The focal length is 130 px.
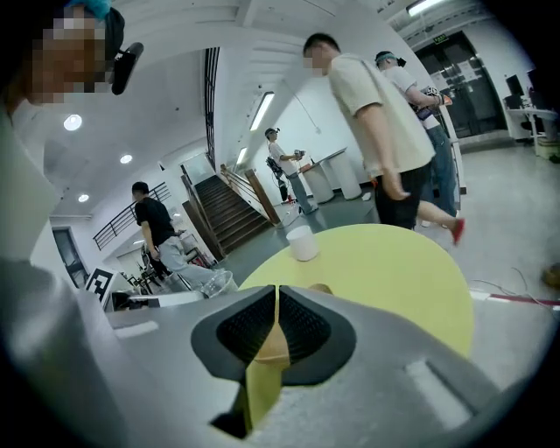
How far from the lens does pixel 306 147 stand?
8.197 ft

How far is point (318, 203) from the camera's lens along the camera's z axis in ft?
8.15

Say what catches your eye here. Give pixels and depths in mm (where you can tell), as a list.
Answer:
- container [270,346]
- table [385,271]: 219 mm

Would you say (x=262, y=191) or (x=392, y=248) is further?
(x=262, y=191)

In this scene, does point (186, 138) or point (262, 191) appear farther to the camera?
point (186, 138)

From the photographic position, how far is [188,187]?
3.62m

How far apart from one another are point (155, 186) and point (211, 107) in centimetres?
442.8

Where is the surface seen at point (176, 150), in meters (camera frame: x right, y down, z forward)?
(-5.008, -3.568, 5.171)

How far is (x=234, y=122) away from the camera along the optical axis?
2.48m

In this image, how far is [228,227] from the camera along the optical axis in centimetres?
290.3

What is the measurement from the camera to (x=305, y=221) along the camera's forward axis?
2049 mm

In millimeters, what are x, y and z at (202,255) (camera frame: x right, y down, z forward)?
(-1251, 595, 2024)

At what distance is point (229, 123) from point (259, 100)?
2.639ft

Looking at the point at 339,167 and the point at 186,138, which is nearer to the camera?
the point at 339,167

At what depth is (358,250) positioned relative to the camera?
1.062 feet

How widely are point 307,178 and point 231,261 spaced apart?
2.00 metres

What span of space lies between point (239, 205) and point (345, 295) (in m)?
3.53

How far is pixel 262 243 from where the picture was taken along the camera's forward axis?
2.12 metres
